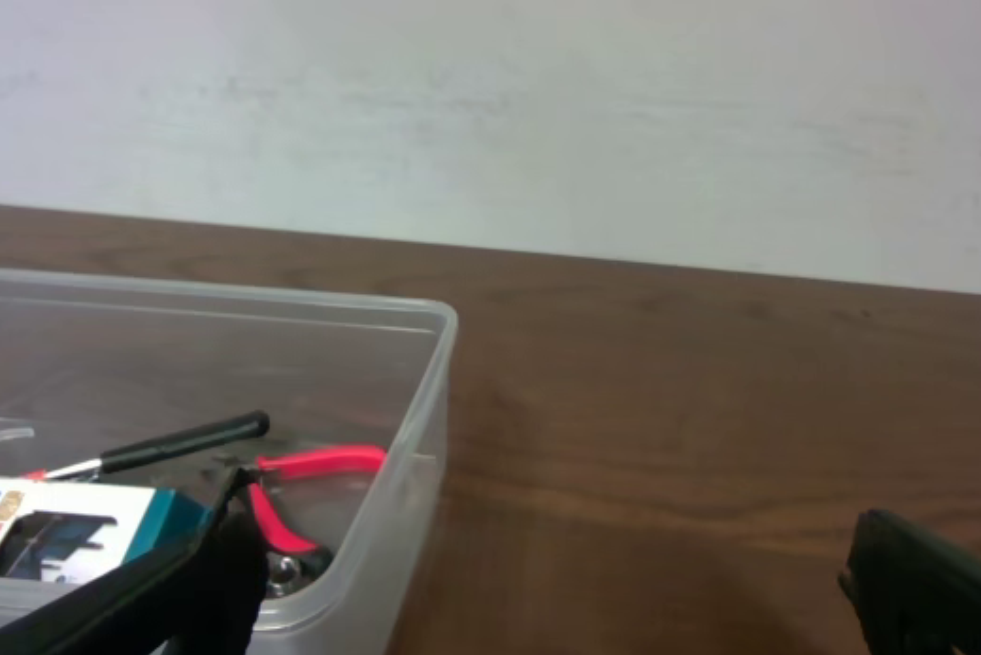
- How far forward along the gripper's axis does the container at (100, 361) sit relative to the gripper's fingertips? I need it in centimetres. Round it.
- 24 centimeters
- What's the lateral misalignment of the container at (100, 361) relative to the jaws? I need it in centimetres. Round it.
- Left 26 centimeters
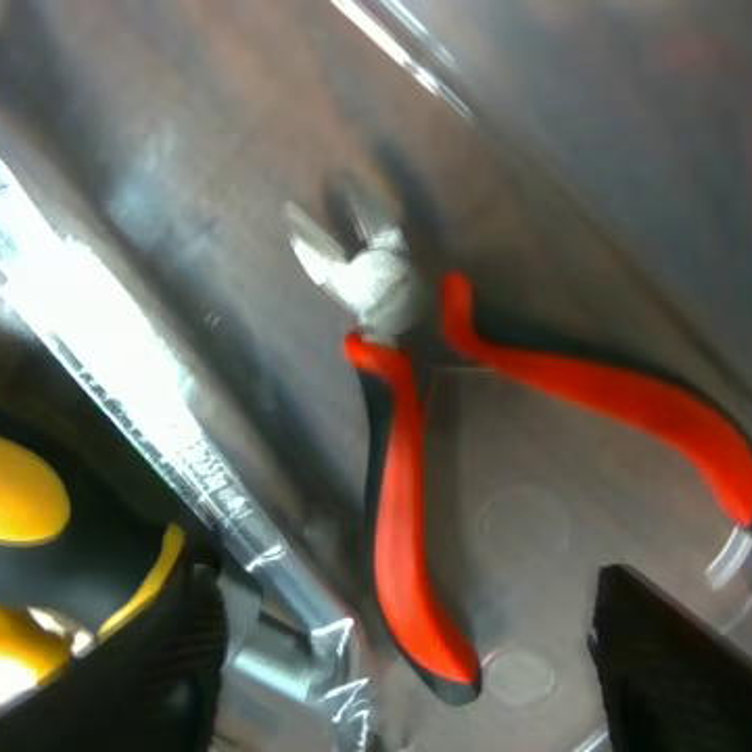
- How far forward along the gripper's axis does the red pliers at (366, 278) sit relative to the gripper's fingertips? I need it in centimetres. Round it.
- 5 centimeters
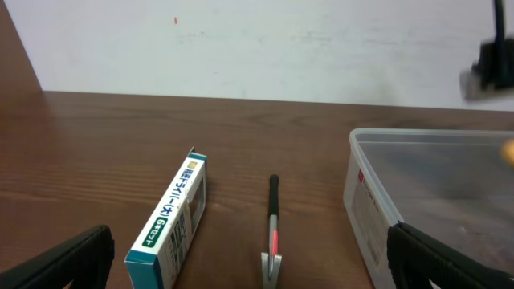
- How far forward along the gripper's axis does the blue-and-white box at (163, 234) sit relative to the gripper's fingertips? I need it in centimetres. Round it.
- 8 centimeters
